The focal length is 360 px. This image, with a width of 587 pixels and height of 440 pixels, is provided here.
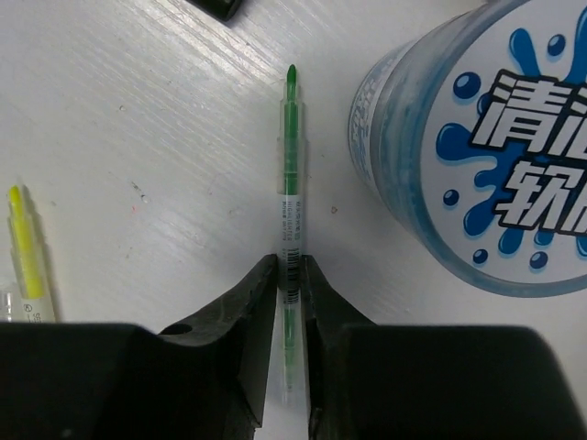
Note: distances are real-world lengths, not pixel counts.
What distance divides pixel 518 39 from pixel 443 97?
0.63 inches

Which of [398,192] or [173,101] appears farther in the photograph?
[173,101]

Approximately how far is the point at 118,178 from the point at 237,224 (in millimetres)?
48

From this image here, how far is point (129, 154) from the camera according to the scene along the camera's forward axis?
0.135 meters

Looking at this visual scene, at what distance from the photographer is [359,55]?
127 millimetres

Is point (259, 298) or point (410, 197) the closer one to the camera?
point (410, 197)

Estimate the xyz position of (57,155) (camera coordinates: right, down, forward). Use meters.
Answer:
(-0.092, -0.023, 0.134)

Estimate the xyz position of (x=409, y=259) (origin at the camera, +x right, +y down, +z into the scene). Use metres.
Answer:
(0.045, 0.018, 0.151)

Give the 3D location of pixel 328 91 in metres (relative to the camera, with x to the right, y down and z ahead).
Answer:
(0.010, -0.046, 0.130)

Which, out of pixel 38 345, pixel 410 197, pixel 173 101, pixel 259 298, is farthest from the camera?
pixel 173 101

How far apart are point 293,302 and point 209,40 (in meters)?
0.105

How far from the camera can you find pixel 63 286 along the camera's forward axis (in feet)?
0.495

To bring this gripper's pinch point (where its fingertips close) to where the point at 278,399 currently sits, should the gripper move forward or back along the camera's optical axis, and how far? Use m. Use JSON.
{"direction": "forward", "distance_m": 0.023}

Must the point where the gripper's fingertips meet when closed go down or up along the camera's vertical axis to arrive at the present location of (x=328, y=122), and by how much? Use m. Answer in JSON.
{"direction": "up", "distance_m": 0.054}

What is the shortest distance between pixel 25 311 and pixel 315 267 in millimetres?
124

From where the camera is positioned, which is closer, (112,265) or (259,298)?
(259,298)

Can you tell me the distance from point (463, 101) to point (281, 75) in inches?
3.06

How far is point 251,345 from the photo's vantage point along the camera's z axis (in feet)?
0.283

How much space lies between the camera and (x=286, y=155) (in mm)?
136

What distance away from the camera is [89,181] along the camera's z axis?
0.452 ft

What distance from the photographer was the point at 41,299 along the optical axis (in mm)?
148

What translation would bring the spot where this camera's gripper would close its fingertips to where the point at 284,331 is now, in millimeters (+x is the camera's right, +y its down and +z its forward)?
(-1, 31, 7)

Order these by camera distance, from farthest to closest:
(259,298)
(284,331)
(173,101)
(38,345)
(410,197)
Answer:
(284,331) → (173,101) → (259,298) → (410,197) → (38,345)

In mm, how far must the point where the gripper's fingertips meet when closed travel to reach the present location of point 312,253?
11

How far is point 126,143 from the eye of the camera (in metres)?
0.134

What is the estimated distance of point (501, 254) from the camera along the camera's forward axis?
76 millimetres

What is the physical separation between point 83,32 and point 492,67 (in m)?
0.129
